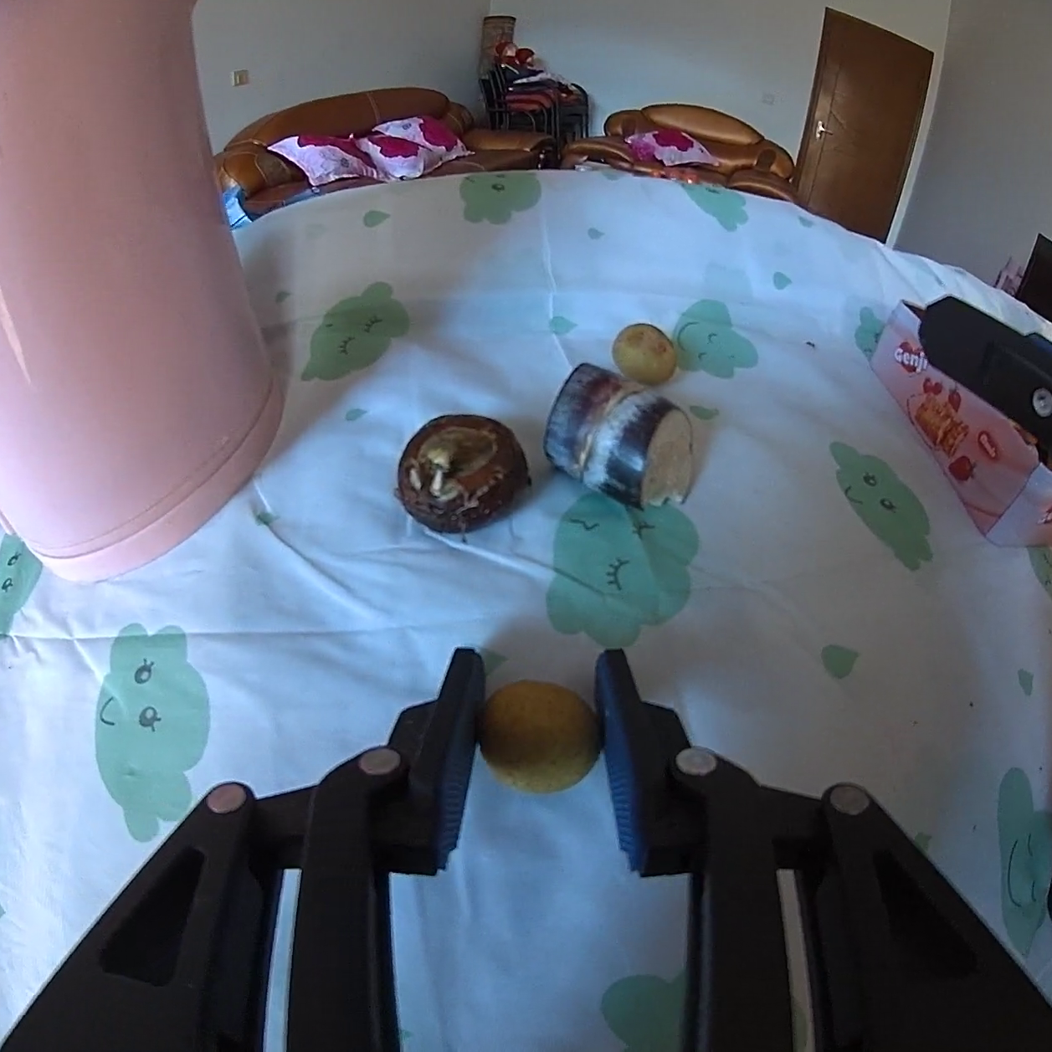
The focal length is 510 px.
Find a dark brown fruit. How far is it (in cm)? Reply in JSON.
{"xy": [462, 472], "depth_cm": 14.5}
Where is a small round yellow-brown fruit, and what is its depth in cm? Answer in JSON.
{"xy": [536, 732], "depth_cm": 10.0}
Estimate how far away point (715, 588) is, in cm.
14.8
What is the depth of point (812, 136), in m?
2.639
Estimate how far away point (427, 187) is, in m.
0.233
